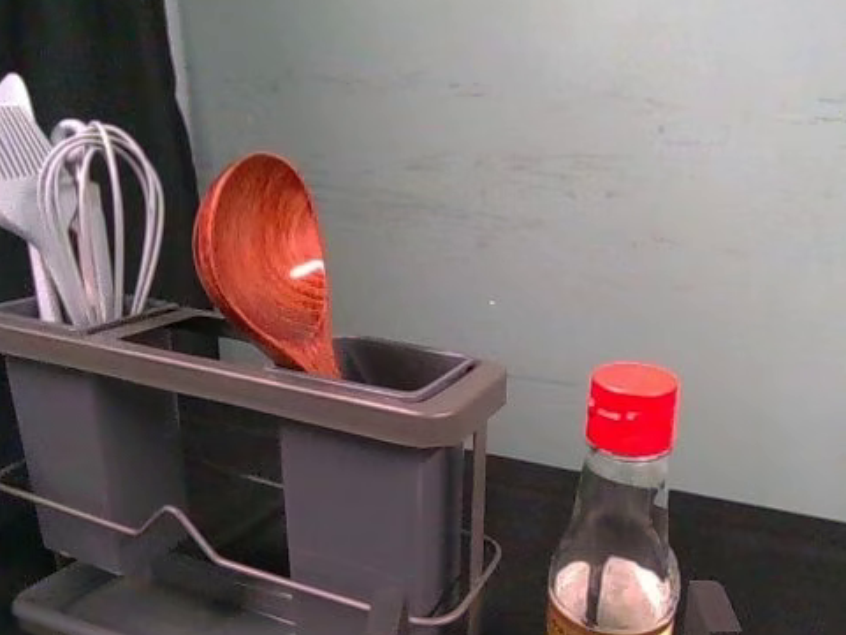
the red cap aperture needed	27 mm.
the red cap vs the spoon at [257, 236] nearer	The red cap.
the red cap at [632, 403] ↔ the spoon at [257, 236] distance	143 mm.
